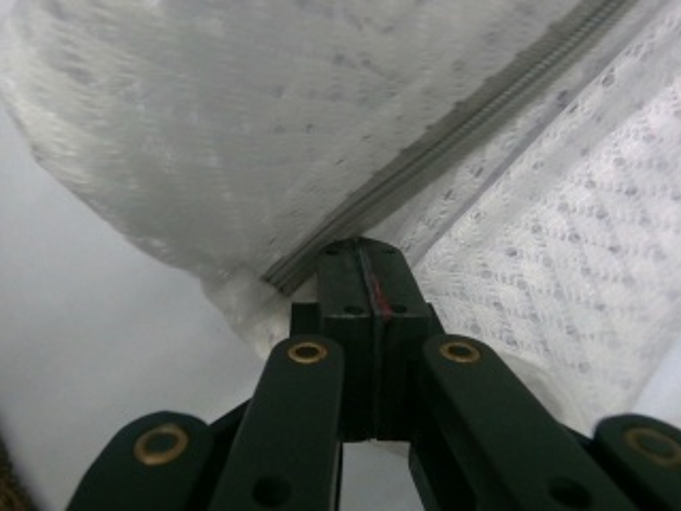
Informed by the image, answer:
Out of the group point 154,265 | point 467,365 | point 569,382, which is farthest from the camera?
point 154,265

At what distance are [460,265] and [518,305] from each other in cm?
1.5

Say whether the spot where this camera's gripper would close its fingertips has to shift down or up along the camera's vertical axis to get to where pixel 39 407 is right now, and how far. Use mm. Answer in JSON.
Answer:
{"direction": "down", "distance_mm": 34}

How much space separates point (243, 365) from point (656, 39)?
4.66 inches

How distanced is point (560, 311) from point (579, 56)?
0.183 ft

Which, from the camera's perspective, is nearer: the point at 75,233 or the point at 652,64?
the point at 652,64

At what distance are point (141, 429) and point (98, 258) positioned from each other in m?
0.090

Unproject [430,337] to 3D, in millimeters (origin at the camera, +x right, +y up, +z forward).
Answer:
(12, -11, 63)

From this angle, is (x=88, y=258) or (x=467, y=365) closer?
(x=467, y=365)

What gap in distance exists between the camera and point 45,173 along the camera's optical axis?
0.133 meters

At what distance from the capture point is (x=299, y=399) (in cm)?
5.1

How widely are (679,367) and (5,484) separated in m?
0.161

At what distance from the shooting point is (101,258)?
126mm

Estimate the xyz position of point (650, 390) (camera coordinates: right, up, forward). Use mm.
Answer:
(66, -29, 102)

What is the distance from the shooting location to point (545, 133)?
0.104 metres

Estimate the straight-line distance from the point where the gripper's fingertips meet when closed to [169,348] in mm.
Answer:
50

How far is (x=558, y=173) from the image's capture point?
0.103 metres

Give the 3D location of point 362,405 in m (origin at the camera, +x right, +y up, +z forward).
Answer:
(0.003, -0.022, 0.069)

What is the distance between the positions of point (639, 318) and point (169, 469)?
102 mm

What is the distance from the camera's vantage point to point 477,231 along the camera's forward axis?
10.2 centimetres

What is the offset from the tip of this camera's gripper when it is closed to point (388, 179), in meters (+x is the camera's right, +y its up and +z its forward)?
(0.008, 0.024, -0.014)

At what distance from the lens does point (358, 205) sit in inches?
3.91

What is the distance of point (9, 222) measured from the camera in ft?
0.433

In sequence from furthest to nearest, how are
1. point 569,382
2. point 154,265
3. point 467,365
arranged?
point 154,265, point 569,382, point 467,365

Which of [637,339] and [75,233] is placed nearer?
[637,339]

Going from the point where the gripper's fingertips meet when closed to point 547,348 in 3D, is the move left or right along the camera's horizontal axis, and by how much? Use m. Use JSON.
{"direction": "right", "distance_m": 0.042}

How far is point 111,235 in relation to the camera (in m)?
0.127
